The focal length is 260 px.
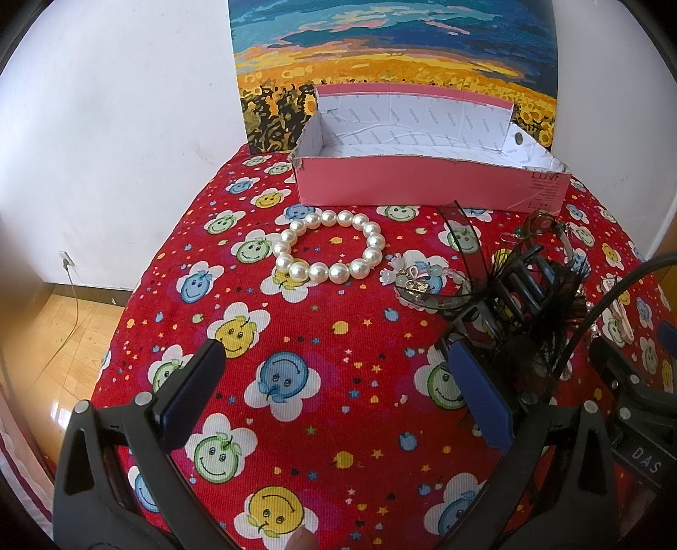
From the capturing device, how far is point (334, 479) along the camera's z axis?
88 millimetres

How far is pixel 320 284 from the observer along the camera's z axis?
168 mm

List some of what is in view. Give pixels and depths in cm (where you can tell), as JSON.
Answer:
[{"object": "pearl bracelet", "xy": [328, 252]}, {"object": "pink cardboard box", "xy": [427, 186], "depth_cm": 19.6}, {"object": "small flower brooch", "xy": [417, 281], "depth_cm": 15.8}, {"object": "sunflower painting", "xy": [394, 55], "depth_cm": 24.2}]

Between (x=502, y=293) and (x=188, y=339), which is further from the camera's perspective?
(x=188, y=339)

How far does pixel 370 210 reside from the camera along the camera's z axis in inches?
8.51

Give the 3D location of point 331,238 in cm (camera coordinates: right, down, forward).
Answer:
(-0.2, -2.4, 19.4)

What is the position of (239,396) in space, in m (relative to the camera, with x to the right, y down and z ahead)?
(-0.050, 0.066, 0.119)

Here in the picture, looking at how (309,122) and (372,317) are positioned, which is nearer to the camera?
(372,317)

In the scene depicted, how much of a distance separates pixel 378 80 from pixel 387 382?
33.9cm

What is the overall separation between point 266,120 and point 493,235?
0.319 metres

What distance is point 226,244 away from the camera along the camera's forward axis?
7.88 inches

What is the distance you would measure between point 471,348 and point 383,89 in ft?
1.018

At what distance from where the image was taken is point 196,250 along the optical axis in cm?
20.0

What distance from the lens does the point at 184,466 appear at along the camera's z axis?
8.9cm

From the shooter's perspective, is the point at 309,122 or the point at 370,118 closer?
the point at 309,122

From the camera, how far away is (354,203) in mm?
218

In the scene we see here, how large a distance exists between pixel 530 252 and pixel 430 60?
12.24 inches

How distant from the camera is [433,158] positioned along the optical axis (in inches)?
6.85
